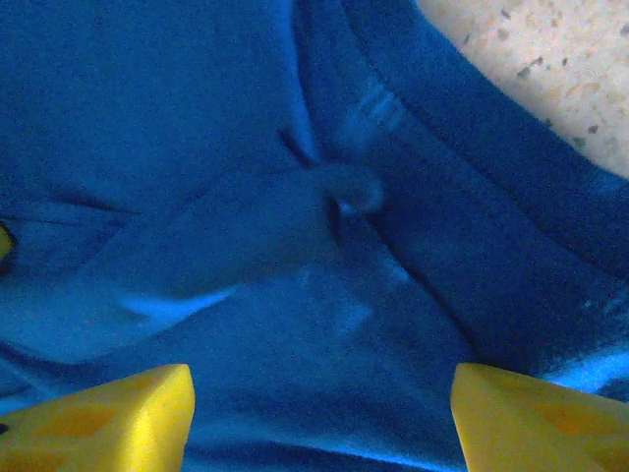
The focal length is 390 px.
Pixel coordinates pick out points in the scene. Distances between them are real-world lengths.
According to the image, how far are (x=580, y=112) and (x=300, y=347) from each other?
3.72 inches

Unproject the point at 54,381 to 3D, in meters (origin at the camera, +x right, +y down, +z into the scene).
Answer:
(-0.114, 0.061, 0.166)

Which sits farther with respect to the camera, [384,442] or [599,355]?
[384,442]

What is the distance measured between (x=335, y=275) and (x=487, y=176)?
0.155 feet

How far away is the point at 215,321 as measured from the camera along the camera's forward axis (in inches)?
5.22

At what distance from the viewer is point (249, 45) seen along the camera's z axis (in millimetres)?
109

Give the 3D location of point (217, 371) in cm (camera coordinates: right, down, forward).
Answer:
(-3.5, 4.7, 13.6)

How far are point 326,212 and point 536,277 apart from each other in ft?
0.176

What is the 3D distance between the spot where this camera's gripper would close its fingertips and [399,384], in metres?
0.027

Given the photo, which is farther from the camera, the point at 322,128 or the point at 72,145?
the point at 72,145

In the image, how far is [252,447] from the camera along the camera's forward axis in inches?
5.40

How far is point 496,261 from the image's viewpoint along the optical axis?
0.092 m

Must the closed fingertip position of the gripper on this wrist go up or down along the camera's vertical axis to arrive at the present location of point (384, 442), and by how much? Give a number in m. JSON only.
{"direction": "down", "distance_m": 0.024}

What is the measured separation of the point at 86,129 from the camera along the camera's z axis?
0.494ft

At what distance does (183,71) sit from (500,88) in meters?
0.094

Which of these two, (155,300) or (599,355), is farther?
(155,300)

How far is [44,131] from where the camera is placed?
0.163 meters

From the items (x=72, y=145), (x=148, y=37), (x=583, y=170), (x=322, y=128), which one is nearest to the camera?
(x=583, y=170)

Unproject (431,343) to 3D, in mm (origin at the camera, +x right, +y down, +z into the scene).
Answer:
(31, 27, 102)

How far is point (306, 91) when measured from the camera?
10.4 cm

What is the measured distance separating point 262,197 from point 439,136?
0.052 meters

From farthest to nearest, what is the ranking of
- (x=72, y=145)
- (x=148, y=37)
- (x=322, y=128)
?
(x=72, y=145) > (x=148, y=37) > (x=322, y=128)

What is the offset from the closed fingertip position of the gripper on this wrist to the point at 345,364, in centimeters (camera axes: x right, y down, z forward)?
(0.7, 0.2, 2.1)

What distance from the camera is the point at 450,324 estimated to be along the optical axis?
0.325ft

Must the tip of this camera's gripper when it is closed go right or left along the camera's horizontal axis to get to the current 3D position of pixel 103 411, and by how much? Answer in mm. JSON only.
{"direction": "left", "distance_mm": 41}

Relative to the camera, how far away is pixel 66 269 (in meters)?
0.146

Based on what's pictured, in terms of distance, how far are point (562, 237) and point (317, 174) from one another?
0.200 ft
